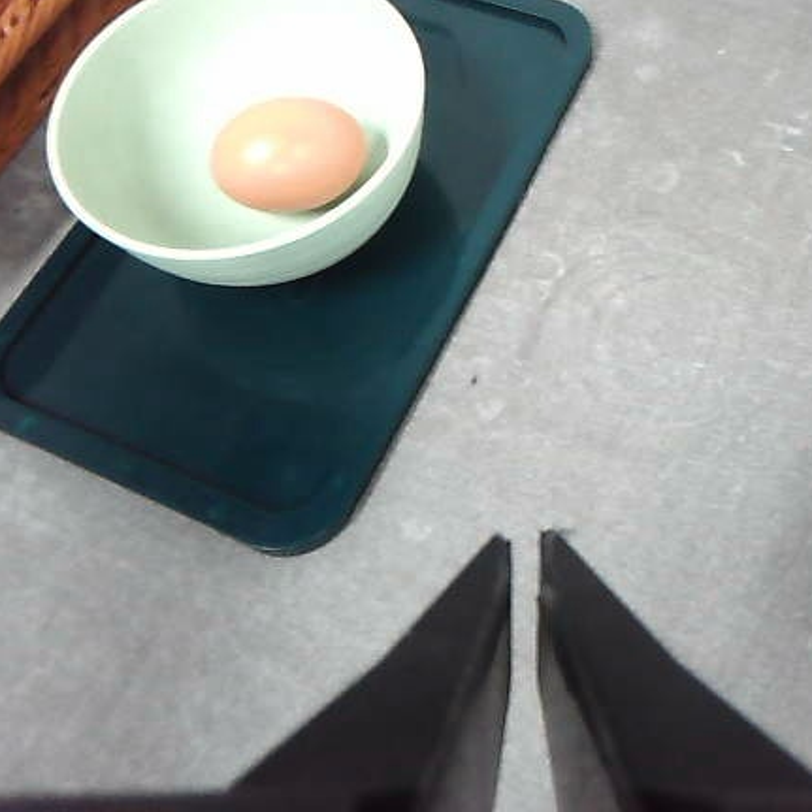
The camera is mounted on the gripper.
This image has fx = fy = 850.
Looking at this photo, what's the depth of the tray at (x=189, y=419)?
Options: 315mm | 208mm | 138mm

315mm

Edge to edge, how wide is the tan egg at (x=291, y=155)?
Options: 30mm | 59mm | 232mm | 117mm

59mm

